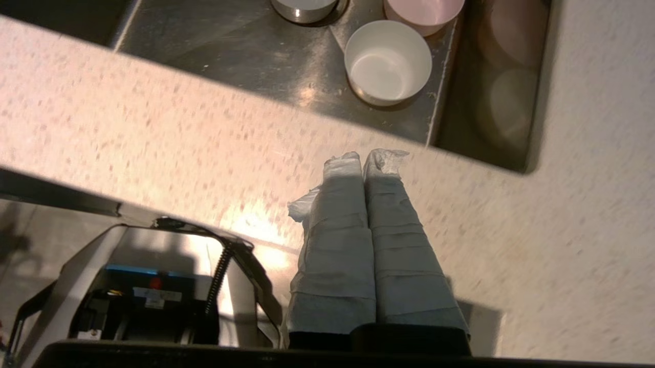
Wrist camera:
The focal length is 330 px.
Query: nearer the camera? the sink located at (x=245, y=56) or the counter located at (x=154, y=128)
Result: the counter
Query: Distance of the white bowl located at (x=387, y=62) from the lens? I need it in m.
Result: 0.498 m
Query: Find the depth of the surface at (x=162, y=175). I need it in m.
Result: 0.220 m
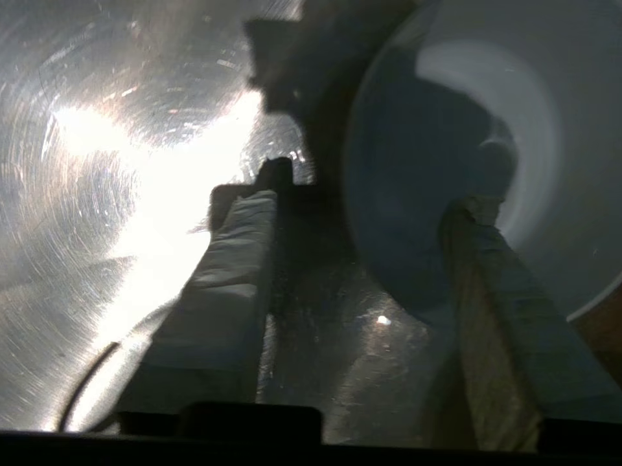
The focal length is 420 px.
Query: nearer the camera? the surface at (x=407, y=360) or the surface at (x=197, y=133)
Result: the surface at (x=197, y=133)
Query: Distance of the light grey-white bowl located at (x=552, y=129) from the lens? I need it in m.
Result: 0.175 m
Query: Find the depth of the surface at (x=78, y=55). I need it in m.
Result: 0.158 m
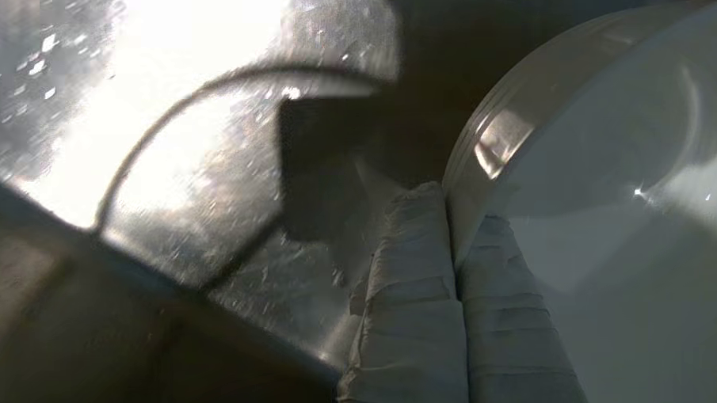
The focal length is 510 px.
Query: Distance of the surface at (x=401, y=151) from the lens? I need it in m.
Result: 0.198 m
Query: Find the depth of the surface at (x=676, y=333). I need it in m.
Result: 0.174 m
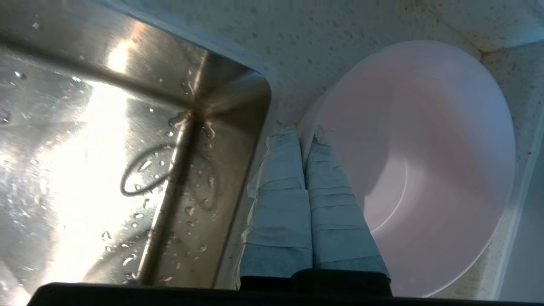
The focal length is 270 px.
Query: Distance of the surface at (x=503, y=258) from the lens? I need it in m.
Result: 0.183 m
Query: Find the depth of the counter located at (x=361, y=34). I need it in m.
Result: 0.179 m
